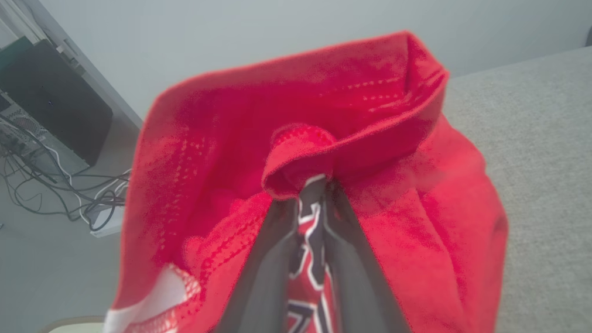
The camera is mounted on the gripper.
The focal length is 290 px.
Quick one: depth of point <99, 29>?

Estimated at 20.9 in.

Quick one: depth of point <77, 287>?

Estimated at 34.0 in.

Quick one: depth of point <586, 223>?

Estimated at 6.0 in.

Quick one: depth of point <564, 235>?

Estimated at 6.1 in.

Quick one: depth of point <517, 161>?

Estimated at 7.8 in.

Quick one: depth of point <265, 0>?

Estimated at 18.9 in.

